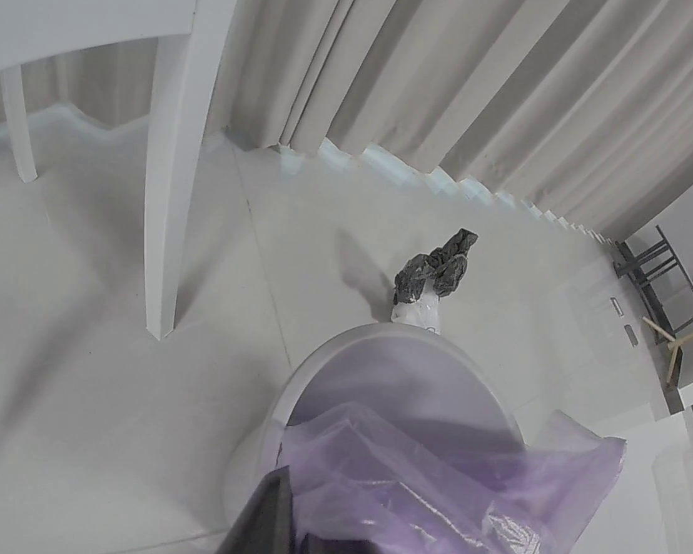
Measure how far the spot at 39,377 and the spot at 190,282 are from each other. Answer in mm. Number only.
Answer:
239
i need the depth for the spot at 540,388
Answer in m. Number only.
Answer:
0.725
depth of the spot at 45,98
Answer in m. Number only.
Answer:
0.431
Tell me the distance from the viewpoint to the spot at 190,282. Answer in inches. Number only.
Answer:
17.0
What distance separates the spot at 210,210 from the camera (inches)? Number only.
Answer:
20.7
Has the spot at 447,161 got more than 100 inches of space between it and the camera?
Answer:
No.
